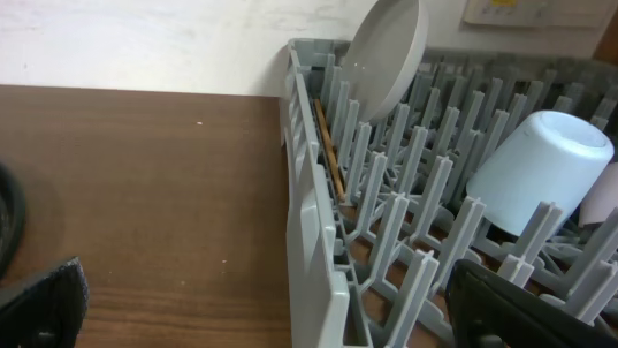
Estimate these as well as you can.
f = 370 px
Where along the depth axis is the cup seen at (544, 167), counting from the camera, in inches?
about 10.6 in
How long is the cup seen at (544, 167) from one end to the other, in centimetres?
about 10.2 cm
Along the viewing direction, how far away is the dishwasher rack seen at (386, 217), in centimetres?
about 26.2 cm
